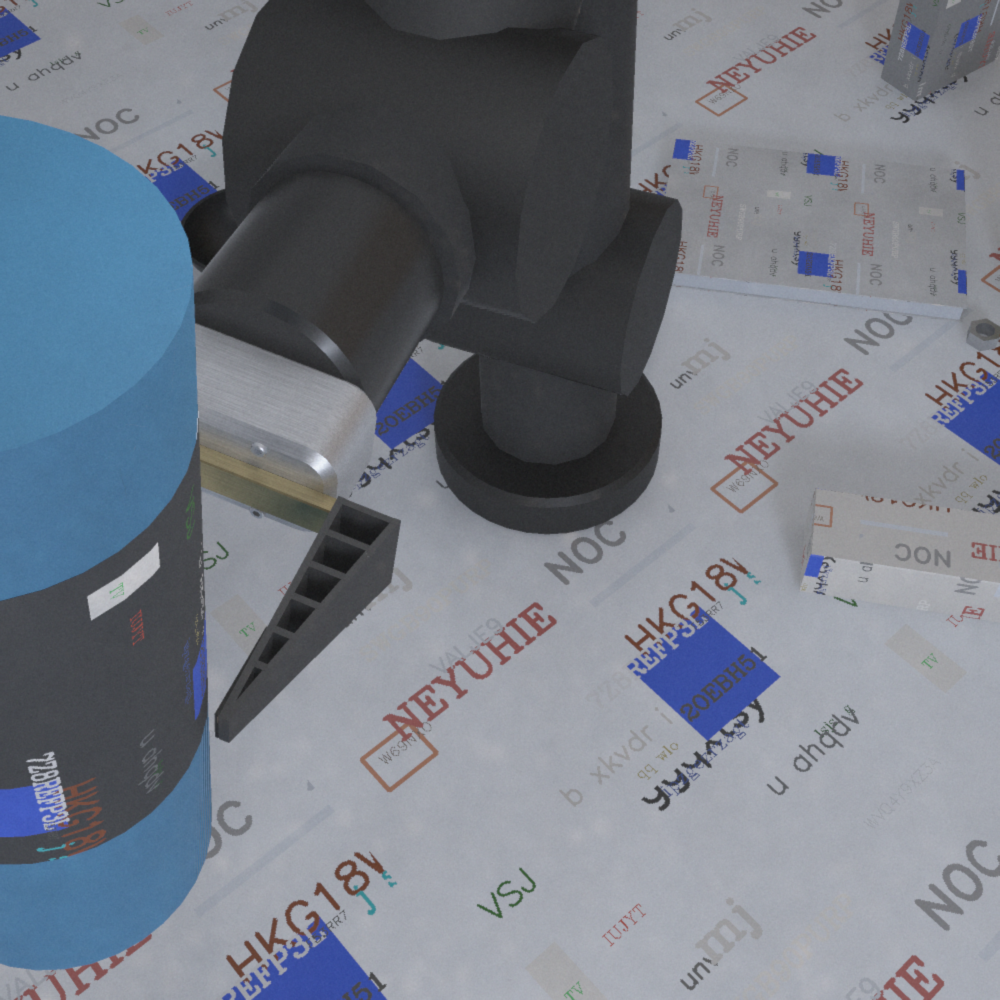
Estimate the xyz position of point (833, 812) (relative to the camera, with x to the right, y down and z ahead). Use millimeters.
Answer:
(176, 165, 701)

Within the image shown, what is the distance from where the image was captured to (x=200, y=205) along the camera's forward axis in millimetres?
952

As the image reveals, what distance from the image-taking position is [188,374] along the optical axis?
0.809 ft

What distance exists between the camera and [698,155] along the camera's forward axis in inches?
39.55

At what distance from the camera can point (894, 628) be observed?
0.768m

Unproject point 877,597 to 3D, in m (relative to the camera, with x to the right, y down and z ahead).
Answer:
(0.219, 0.057, 0.773)

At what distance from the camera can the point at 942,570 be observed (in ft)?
2.449

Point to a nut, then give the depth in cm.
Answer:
(983, 329), 90.5 cm

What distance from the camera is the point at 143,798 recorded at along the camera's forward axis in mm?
329

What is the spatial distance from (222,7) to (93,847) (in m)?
0.984

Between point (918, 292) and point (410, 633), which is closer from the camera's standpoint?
point (410, 633)

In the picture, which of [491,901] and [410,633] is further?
[410,633]

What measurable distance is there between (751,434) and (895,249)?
0.643ft

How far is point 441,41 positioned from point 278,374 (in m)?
0.148

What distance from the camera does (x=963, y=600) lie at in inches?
29.88

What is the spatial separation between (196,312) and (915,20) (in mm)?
795

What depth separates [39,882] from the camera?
33.5 centimetres

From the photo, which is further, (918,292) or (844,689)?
(918,292)
